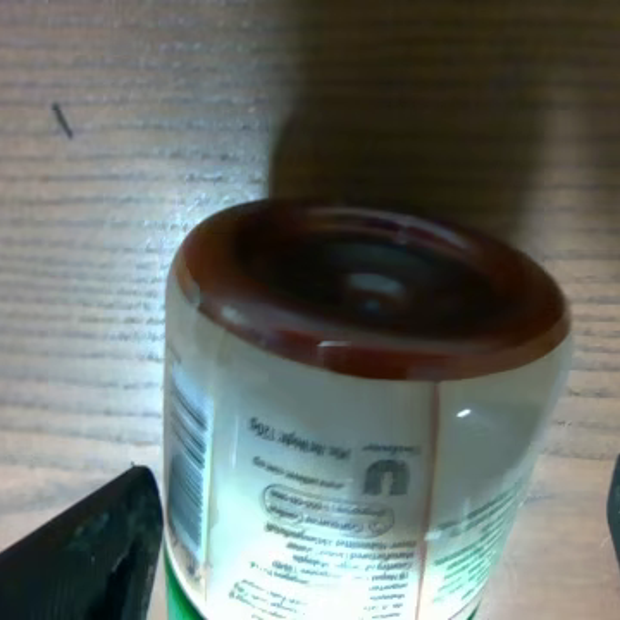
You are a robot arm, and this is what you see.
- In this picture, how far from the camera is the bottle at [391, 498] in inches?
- 2.8 in
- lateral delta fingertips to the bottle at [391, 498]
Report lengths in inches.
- right: 0.1 in
